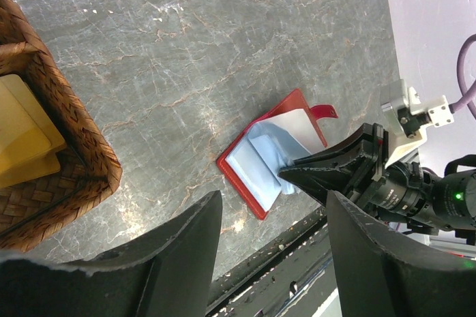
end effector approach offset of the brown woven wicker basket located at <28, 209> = 2.9 cm.
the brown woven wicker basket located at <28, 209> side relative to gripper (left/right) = Left.
